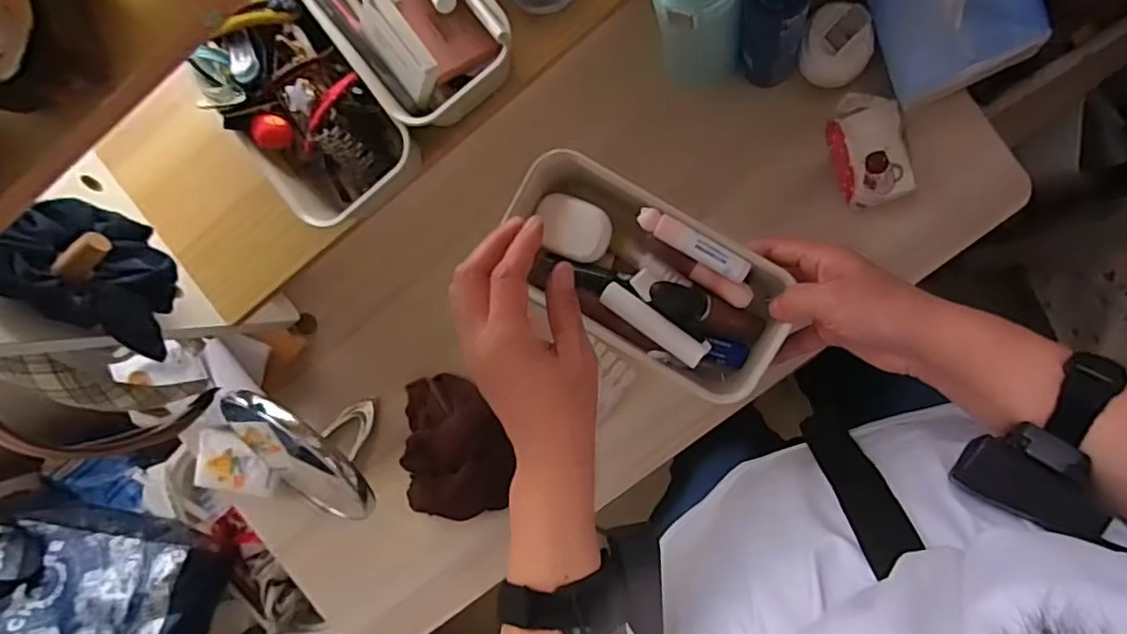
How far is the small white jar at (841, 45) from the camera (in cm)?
49.3
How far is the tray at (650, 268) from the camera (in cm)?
42.3
